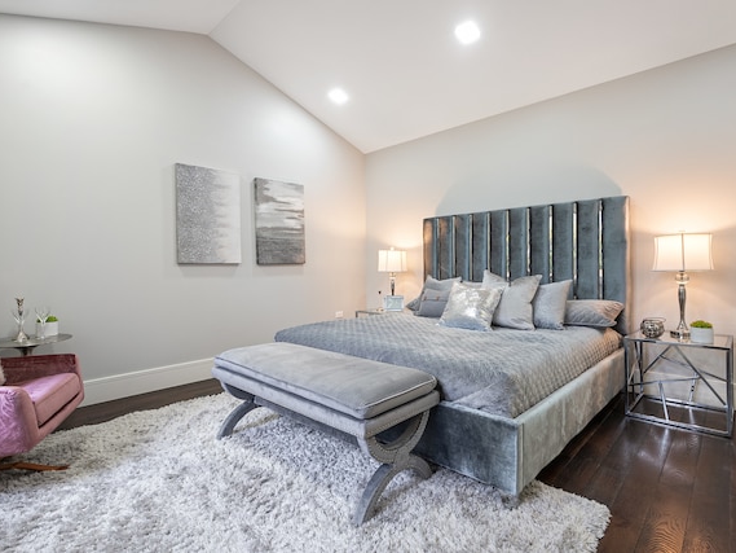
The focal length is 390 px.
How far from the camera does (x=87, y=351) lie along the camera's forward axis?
10.5 feet

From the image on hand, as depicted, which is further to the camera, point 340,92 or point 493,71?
point 340,92

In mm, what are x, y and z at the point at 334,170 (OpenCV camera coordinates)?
(-419, -1343, 4948)

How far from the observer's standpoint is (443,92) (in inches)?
149

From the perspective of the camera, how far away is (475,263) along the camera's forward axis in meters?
4.03

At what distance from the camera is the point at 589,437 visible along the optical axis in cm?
242

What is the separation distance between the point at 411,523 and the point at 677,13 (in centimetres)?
347

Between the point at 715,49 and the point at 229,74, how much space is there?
4121 mm

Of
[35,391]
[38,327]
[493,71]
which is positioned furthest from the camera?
[493,71]

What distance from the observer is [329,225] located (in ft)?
16.1

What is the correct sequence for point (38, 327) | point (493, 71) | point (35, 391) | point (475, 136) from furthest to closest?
1. point (475, 136)
2. point (493, 71)
3. point (38, 327)
4. point (35, 391)

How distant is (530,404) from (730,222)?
226cm

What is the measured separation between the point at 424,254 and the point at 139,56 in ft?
10.8

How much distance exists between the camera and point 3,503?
181 cm

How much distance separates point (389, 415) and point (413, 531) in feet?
1.46

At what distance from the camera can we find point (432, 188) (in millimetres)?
4558

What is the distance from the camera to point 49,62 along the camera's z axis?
3006mm

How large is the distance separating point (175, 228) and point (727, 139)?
4.48m

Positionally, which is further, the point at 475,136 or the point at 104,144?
the point at 475,136

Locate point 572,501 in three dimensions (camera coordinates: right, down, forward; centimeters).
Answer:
(91, 100, 172)

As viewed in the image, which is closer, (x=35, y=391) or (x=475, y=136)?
(x=35, y=391)

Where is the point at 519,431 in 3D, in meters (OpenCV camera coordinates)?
(0.65, 0.67, 1.67)

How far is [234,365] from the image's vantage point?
7.60 ft
